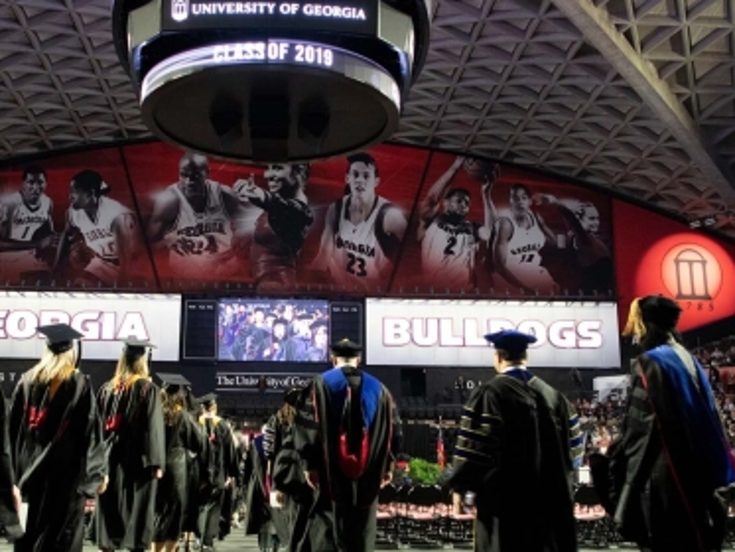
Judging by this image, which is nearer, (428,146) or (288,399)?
(288,399)

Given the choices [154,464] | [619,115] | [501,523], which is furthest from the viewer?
[619,115]

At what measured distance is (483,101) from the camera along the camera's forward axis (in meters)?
26.8

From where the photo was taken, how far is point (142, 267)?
1117 inches

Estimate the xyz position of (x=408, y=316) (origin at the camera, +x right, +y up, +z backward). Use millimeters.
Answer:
(1370, -1367, -28347)

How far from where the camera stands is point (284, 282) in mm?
28570

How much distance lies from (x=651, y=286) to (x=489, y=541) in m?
26.6

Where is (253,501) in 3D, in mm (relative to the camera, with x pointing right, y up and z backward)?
(-1478, -2907, -10655)

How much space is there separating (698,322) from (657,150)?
641cm

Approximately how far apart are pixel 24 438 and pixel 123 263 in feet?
78.0

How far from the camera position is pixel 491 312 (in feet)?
94.9

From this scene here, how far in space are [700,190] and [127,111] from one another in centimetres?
1975

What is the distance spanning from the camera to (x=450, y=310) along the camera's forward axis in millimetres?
28812

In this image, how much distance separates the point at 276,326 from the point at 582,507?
54.5 feet

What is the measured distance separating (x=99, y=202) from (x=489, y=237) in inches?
544

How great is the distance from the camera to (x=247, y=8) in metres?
6.83

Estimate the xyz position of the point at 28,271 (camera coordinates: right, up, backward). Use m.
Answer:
(-11.63, 0.17, -27.85)

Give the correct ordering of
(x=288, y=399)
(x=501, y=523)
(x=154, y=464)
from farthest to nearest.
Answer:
(x=288, y=399)
(x=154, y=464)
(x=501, y=523)

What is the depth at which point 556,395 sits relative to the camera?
5422 millimetres

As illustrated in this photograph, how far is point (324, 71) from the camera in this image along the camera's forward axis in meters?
6.88

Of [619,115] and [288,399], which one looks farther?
[619,115]

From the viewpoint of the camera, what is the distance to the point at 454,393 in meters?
27.5
